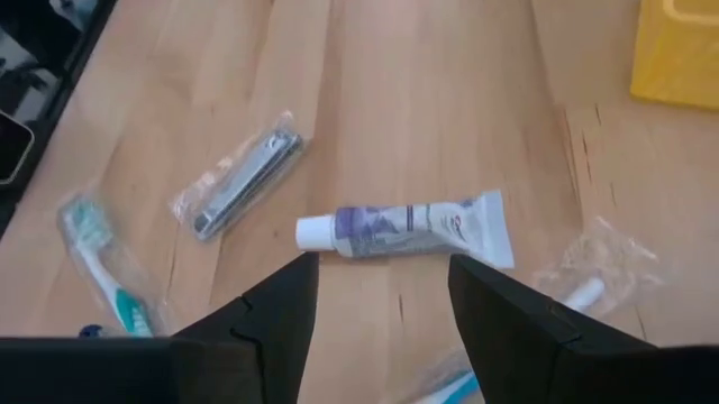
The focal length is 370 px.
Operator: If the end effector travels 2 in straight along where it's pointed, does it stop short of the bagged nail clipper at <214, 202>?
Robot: yes
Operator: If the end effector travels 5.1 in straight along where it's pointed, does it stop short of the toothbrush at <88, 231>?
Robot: no
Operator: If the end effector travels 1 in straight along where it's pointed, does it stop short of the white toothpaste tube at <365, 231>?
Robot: yes
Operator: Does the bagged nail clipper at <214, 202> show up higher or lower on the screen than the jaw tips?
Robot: In the frame, the bagged nail clipper at <214, 202> appears higher than the jaw tips.
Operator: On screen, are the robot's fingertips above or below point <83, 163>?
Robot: In the shot, the robot's fingertips are below point <83, 163>.
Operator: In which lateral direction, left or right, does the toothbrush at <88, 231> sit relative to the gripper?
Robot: That's left.
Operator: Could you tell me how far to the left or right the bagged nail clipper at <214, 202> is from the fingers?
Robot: It's 9.0 cm to the left.
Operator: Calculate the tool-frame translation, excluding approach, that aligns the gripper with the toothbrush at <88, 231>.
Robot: Go 16.1 cm to the left and 3.0 cm down.
